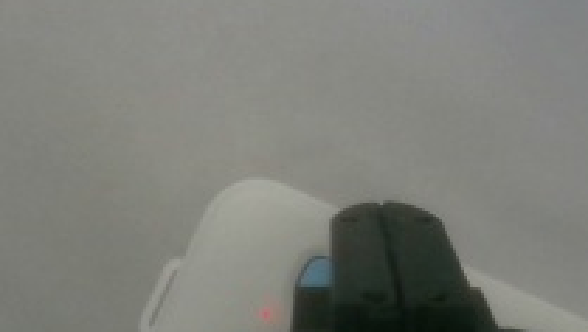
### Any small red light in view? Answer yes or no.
Yes.

